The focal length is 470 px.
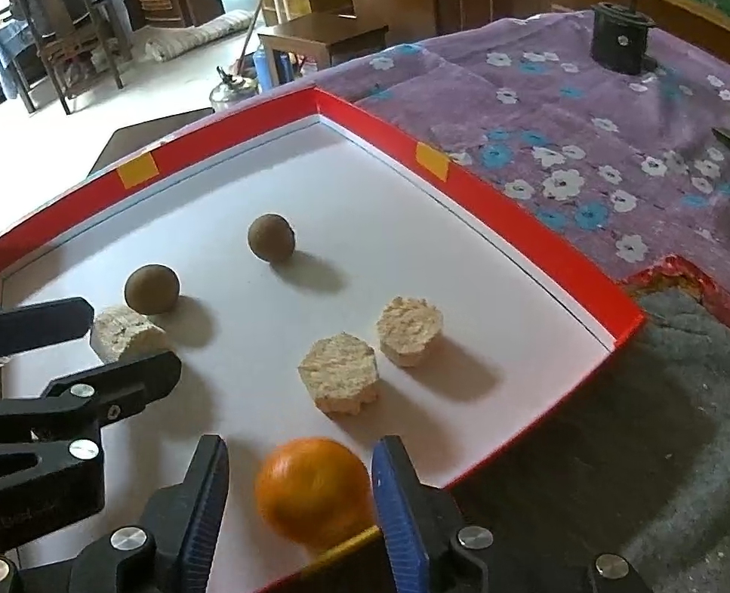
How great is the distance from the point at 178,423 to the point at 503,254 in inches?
6.39

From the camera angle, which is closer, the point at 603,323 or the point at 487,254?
the point at 603,323

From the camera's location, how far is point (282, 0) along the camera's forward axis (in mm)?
1791

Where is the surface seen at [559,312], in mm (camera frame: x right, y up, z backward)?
(85, -6, -189)

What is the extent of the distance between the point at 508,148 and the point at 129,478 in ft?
0.91

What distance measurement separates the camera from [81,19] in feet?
6.98

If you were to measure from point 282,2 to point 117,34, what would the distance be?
5.628ft

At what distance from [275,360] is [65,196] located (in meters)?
0.19

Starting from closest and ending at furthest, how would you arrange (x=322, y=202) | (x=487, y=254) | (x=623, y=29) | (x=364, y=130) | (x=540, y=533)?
1. (x=540, y=533)
2. (x=487, y=254)
3. (x=322, y=202)
4. (x=364, y=130)
5. (x=623, y=29)

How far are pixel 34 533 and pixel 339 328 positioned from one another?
13.8 cm

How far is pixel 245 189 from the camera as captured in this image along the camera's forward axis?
0.27 metres

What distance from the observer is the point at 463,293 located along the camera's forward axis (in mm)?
199

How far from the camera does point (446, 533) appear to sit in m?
0.08

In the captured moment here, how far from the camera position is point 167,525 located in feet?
0.23

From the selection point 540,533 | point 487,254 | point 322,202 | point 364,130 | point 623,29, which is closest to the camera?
point 540,533

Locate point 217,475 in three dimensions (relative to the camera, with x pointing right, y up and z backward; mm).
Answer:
(-31, -39, -92)

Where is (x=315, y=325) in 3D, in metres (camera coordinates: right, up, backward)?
(-0.020, -0.012, -0.192)

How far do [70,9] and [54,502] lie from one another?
3.08 meters

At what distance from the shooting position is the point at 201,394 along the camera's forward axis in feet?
0.57

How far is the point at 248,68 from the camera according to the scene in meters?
1.96

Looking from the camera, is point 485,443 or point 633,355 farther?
point 633,355

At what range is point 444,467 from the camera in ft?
0.49

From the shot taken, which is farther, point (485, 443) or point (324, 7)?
point (324, 7)
